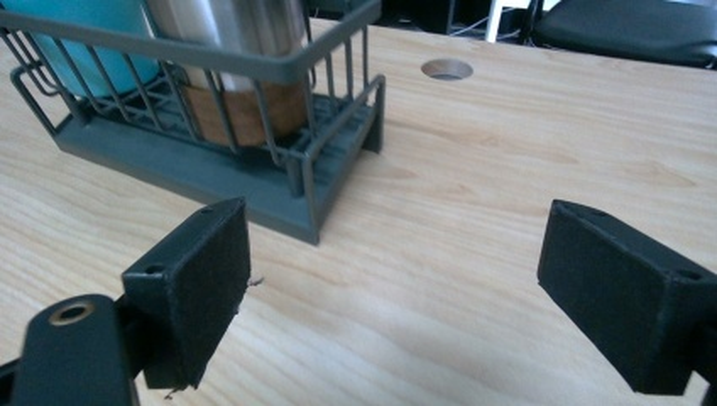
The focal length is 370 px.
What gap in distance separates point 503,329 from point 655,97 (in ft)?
0.897

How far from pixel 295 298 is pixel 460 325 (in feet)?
0.262

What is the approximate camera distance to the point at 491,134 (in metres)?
0.275

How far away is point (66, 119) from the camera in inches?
10.75

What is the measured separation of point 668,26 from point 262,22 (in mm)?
1046

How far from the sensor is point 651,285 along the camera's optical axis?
64 millimetres

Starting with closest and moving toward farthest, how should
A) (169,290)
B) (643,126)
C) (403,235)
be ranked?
(169,290) < (403,235) < (643,126)

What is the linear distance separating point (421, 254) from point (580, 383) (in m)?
0.088

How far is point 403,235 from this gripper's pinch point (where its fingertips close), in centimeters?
9.8

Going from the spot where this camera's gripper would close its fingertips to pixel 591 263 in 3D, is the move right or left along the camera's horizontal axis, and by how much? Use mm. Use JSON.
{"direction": "right", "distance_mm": 41}

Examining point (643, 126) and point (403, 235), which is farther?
point (643, 126)

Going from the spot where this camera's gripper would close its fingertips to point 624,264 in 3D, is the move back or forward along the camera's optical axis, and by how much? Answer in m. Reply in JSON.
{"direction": "back", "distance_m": 0.043}

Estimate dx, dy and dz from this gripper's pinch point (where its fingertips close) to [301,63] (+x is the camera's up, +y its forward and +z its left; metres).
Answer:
(0.062, 0.027, 0.030)

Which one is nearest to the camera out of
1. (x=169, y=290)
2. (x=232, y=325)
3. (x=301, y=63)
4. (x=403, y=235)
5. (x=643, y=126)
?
(x=169, y=290)

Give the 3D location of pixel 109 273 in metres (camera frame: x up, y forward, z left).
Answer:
(-0.037, 0.195, 0.133)

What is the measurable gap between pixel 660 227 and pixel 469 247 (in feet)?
0.363

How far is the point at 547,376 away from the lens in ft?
0.495

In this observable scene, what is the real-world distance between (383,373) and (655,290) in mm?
114

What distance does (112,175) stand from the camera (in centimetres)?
25.6

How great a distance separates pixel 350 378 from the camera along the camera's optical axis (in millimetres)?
153

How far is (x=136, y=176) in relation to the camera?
9.84 inches

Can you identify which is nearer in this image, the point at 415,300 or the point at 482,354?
the point at 482,354

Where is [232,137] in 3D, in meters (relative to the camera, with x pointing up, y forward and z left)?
(0.034, 0.188, 0.064)

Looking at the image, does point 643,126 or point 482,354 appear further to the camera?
point 643,126

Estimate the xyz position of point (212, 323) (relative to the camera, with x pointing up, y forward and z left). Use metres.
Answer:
(-0.025, 0.076, 0.030)

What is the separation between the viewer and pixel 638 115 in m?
0.286

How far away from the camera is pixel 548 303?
17.4 centimetres
